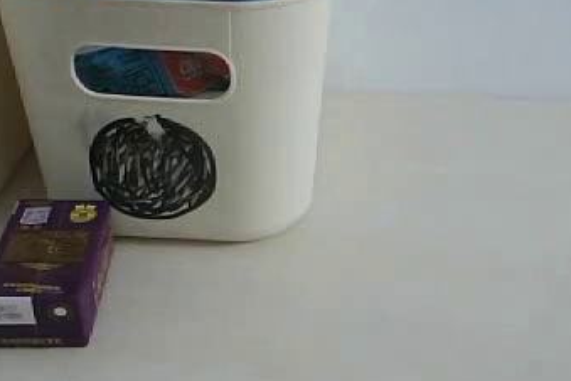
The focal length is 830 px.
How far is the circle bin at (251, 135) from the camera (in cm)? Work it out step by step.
Actual size ≈ 15.7 cm
Edges: (28, 115), (324, 60)
Size in the image = sqrt((324 - 28)^2 + (115 - 60)^2) = 301 px
Depth = focal length * actual size / size in the image = 830 * 15.7 / 301 = 43.3 cm
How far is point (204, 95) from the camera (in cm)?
44.5
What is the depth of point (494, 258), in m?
0.473
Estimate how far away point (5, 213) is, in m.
0.492
